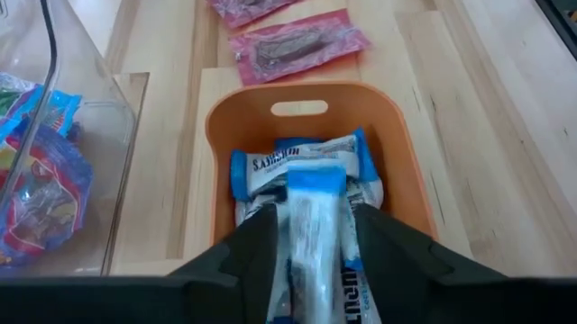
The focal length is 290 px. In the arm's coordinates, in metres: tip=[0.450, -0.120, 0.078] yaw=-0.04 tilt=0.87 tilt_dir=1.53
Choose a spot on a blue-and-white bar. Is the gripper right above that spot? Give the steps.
Blue-and-white bar: pixel (314, 225)
Spot straight below the gripper: (312, 237)
Gap right in the image ≈ 0.001 m
Gap up in the image ≈ 0.006 m
Image right, in the arm's axes = (cos(yaw), sin(yaw)) = (cos(-0.04), sin(-0.04)) = (0.999, -0.040)
Image up, in the arm's axes = (-sin(yaw), cos(yaw)) = (0.040, 0.999)
Move = gap right × image right + gap up × image up = 0.001 × (0.999, -0.040) + 0.006 × (0.040, 0.999) = (0.001, 0.006) m
New position = tip + move = (0.450, -0.120) + (0.001, 0.006) = (0.451, -0.114) m
Length of the move = √(0.001² + 0.006²) = 0.006 m
Lined up (within 0.02 m)? 0.006 < 0.02, so yes
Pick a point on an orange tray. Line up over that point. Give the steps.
Orange tray: pixel (403, 171)
Spot straight below the gripper: (312, 237)
Gap right in the image ≈ 0.046 m
Gap up in the image ≈ 0.033 m
Image right, in the arm's axes = (cos(yaw), sin(yaw)) = (cos(-0.04), sin(-0.04)) = (0.999, -0.040)
Image up, in the arm's axes = (-sin(yaw), cos(yaw)) = (0.040, 0.999)
Move = gap right × image right + gap up × image up = 0.046 × (0.999, -0.040) + 0.033 × (0.040, 0.999) = (0.047, 0.031) m
New position = tip + move = (0.450, -0.120) + (0.047, 0.031) = (0.497, -0.089) m
Length of the move = √(0.047² + 0.031²) = 0.056 m
Already lined up (within 0.02 m)? 0.056 ≥ 0.02, so no
